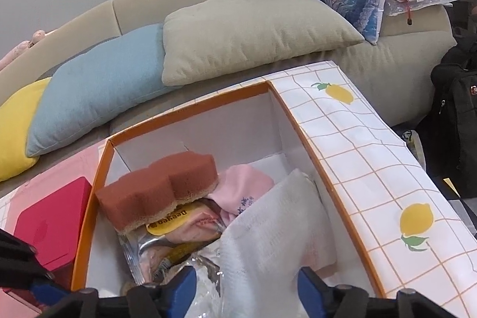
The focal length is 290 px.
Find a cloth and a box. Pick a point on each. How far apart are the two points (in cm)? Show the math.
Cloth: pixel (242, 184), depth: about 27.4 cm
Box: pixel (376, 201), depth: about 31.0 cm
Offset across the image: about 15.2 cm
Depth offset = 31.0 - 27.4 = 3.6 cm
Straight-line distance = sqrt(offset across the image^2 + depth offset^2) = sqrt(15.2^2 + 3.6^2) = 15.6 cm
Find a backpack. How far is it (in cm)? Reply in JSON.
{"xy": [461, 133], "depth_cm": 56.2}
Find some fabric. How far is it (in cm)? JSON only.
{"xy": [262, 25], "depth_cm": 52.7}
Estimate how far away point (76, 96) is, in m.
0.564
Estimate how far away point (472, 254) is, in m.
0.240
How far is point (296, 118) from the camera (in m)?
0.439
